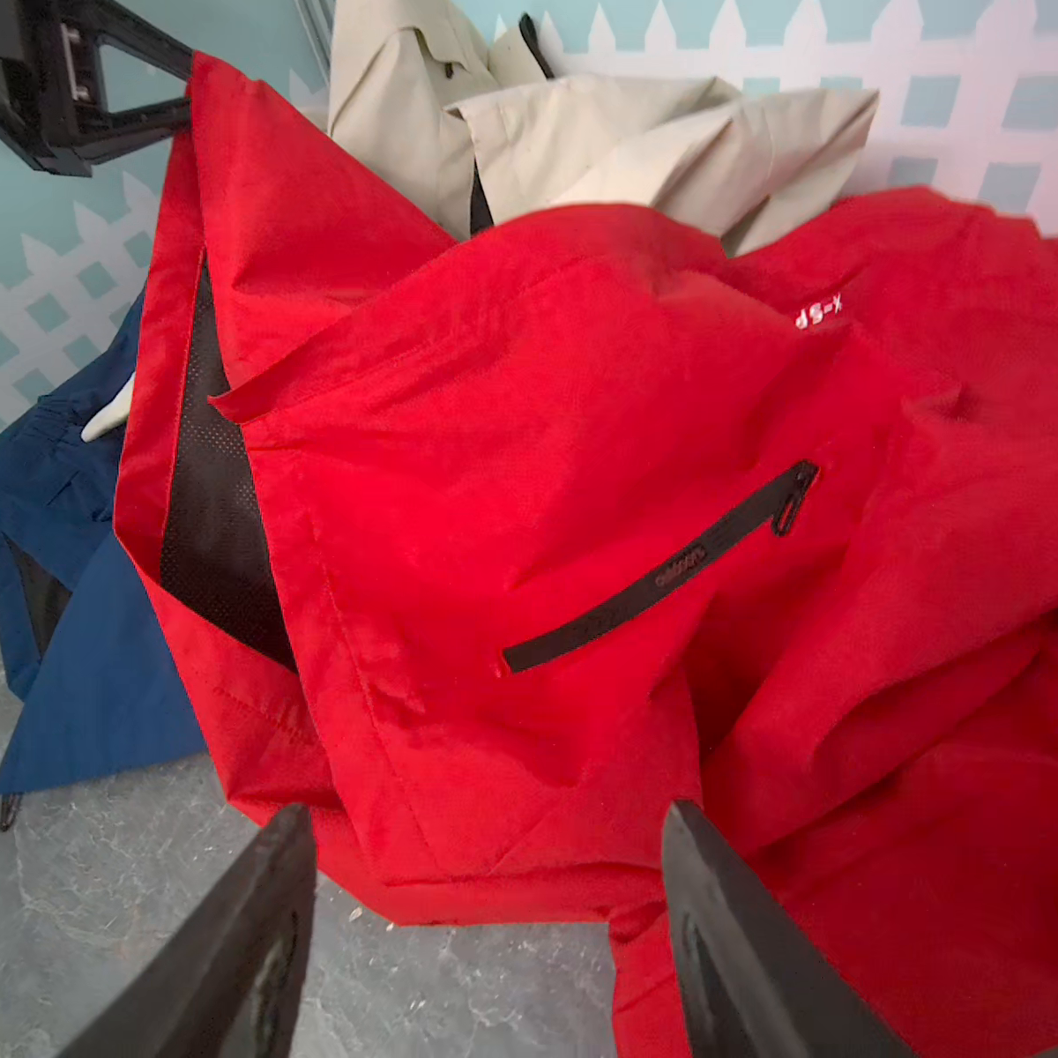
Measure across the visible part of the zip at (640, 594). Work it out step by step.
Physical span ≈ 16.9 cm
Edge pixels: (517, 673), (808, 488)
Span in pixels = sqrt((808 - 517)^2 + (673 - 488)^2) = 345 px
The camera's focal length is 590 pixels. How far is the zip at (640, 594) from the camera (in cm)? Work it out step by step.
Depth = focal length * physical span / span in pixels = 590 * 16.9 / 345 = 28.9 cm
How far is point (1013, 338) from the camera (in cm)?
32.6
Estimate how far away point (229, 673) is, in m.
0.270
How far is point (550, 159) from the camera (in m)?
0.408
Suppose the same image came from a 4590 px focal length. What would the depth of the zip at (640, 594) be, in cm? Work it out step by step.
Depth = focal length * physical span / span in pixels = 4590 * 16.9 / 345 = 224.8 cm
